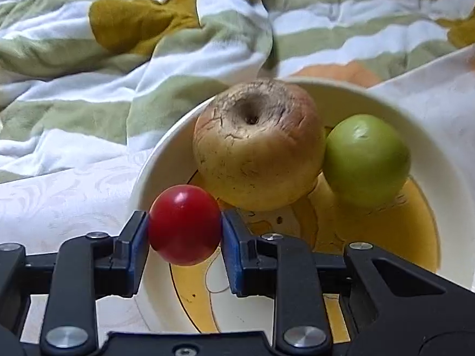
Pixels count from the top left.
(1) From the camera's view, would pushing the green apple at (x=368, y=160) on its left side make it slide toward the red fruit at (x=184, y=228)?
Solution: no
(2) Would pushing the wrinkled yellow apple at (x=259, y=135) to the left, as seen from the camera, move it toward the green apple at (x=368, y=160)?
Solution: no
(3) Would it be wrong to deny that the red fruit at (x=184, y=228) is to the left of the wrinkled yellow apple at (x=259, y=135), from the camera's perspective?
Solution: yes
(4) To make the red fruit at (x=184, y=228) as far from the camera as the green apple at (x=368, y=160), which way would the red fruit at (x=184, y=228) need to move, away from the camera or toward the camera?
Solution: away from the camera
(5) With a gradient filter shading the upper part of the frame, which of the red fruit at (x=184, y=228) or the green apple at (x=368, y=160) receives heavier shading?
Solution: the green apple
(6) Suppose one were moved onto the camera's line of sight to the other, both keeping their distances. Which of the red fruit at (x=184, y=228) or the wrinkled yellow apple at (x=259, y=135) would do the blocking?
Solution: the red fruit
